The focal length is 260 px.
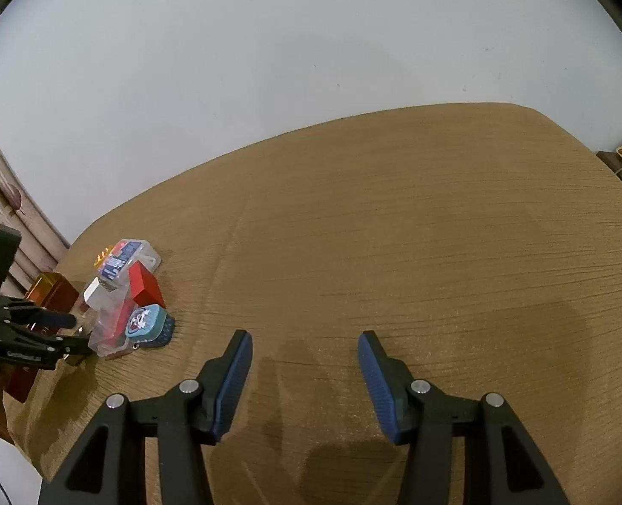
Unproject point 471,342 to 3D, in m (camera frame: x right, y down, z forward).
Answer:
(0.081, 0.044, 0.109)

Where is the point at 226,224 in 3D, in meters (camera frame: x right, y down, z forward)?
(-0.089, -0.030, 0.267)

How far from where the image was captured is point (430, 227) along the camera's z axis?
17.1 cm

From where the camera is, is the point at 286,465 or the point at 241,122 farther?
the point at 241,122

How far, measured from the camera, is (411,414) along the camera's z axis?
6.6cm

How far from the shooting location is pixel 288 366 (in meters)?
0.136

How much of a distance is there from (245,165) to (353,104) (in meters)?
0.215

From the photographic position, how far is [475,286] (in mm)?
129

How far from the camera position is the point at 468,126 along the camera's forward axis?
257mm

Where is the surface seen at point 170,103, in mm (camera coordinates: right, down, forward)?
(-280, -305, 416)

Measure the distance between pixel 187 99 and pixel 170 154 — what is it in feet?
0.471

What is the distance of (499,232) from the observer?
5.73 inches

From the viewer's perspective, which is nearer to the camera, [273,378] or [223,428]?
[223,428]

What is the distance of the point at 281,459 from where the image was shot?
3.90 inches

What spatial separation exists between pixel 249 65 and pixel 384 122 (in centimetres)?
25.5

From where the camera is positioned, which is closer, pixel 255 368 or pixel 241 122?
pixel 255 368

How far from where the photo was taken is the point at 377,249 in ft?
0.569

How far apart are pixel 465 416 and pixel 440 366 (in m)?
0.048

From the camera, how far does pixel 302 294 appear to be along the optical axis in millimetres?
169

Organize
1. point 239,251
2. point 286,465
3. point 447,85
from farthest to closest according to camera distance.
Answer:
point 447,85
point 239,251
point 286,465

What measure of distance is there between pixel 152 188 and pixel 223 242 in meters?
0.449

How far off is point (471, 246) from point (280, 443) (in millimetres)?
161

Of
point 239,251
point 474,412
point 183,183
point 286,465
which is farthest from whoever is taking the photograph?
point 183,183
